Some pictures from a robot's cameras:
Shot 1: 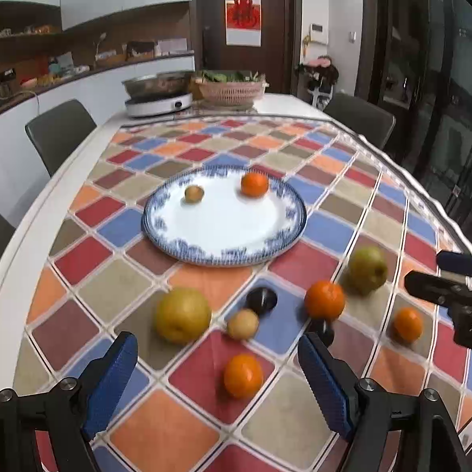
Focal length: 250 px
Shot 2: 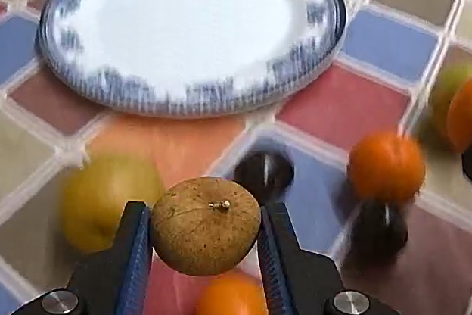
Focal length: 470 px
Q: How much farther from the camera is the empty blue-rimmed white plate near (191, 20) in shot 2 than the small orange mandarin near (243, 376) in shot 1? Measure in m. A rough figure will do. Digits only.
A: 0.16
